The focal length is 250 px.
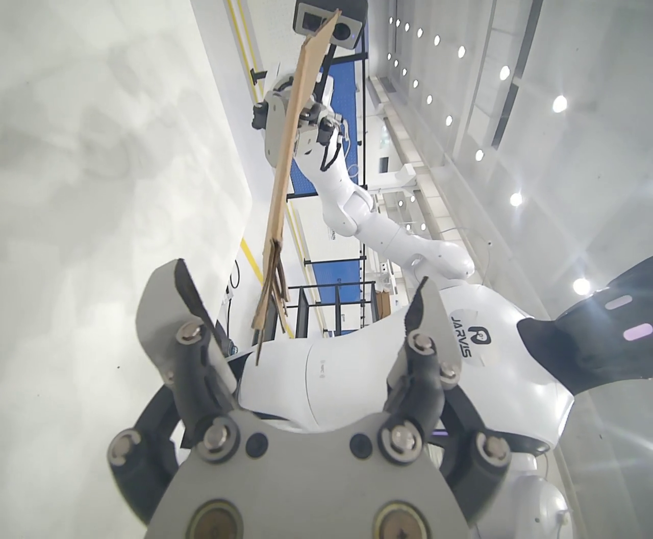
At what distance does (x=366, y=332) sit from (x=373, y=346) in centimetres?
5.2

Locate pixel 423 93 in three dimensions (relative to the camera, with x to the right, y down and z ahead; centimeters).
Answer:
(251.8, -405.8, 529.5)

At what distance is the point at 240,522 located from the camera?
0.045 meters

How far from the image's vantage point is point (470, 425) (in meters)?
0.068

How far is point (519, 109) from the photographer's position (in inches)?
125.66

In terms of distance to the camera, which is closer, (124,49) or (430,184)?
(124,49)

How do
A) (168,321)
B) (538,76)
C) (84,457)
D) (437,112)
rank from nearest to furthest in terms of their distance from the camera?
(168,321) < (84,457) < (538,76) < (437,112)

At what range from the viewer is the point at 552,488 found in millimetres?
303

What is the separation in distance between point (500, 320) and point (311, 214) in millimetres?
3549

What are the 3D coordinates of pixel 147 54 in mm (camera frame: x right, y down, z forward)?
(-233, -311, 319)

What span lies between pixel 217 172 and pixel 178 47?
0.714 ft

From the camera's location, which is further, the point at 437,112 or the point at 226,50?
the point at 437,112

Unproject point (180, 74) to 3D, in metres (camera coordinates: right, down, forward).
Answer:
(-0.226, -0.342, 0.397)

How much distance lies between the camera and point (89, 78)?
233 mm

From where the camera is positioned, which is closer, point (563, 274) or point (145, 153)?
point (145, 153)

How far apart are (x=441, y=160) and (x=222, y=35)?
4861 millimetres

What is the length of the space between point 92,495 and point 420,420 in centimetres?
33.1

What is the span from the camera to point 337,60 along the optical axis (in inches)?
89.31

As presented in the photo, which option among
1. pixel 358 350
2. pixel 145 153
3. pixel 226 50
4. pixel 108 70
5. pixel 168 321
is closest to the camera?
pixel 168 321

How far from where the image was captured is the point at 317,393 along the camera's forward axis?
0.507 meters

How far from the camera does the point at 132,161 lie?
0.297 metres

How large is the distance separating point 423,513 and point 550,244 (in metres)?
4.441

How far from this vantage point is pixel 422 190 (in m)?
5.366
